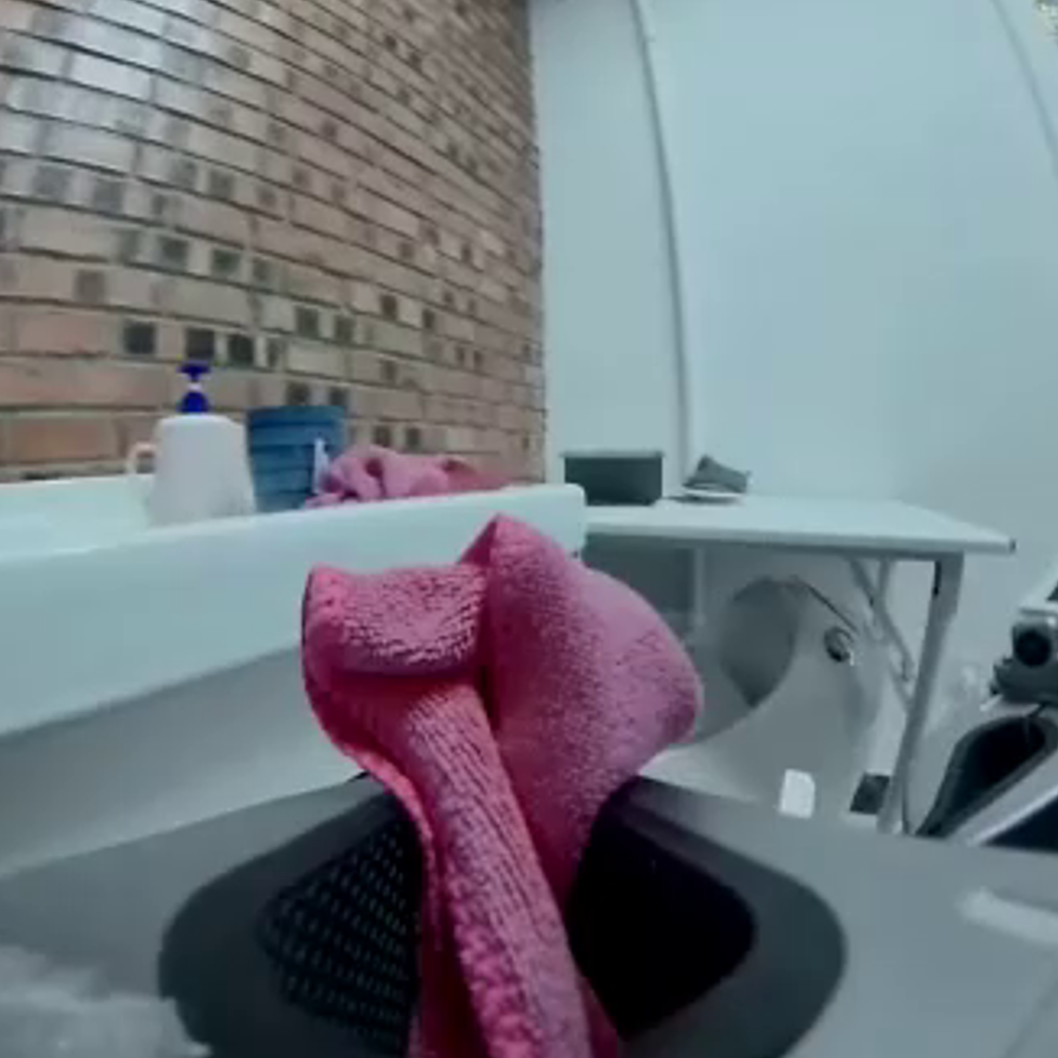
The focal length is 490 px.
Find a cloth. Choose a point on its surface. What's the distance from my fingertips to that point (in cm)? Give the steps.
Where the fingertips would meet: at (500, 742), depth ≈ 11.0 cm
Cloth: at (371, 472), depth ≈ 30.4 cm
Ahead = object depth - fingertip depth = 30.4 - 11.0 = 19.4 cm
Right of the fingertips ≈ -6.8 cm
Down from the fingertips ≈ -8.2 cm
Total distance = √(ahead² + right² + down²) = √(19.4² + (-6.8)² + (-8.2)²) = 22.1 cm
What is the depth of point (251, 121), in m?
0.584
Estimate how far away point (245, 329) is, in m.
0.627
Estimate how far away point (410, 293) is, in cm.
87.5
